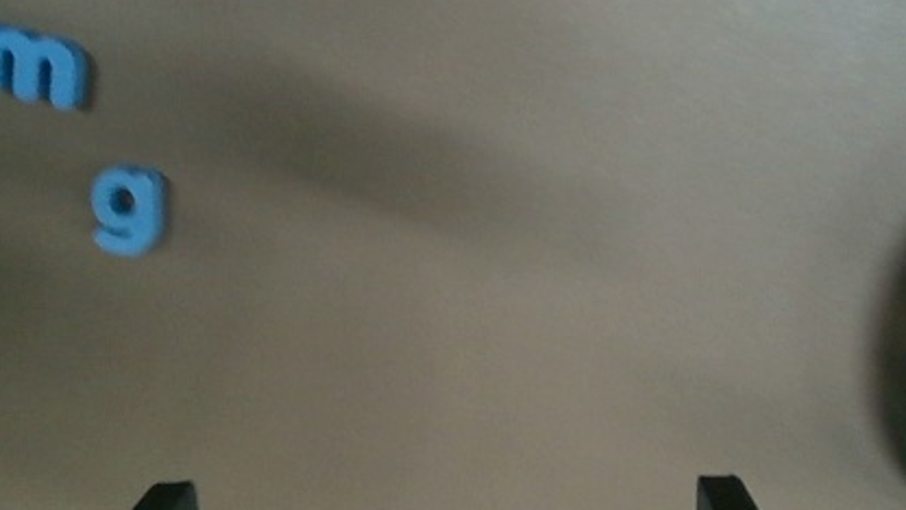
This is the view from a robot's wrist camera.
Tell me how wide the small blue letter located at column 131, row 195 is. [centimetres] Round it. Spell it out. three centimetres
Depth reading at the small blue letter located at column 131, row 195? [centimetres] Round it. Spell it out. thirty-two centimetres
